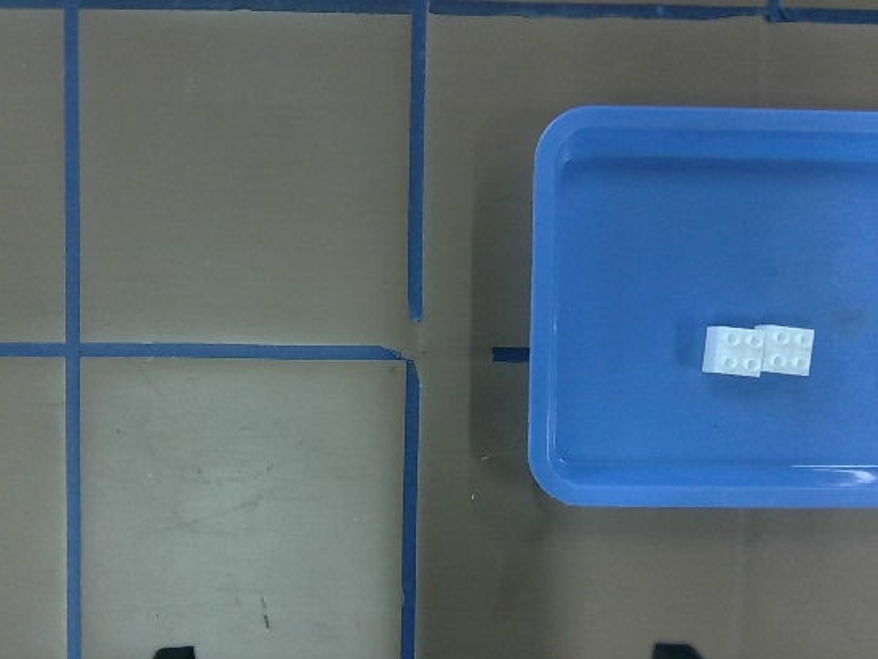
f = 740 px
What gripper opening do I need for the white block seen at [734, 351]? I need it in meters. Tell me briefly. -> Edge to edge, the white block seen at [734, 351] spans 0.037 metres.
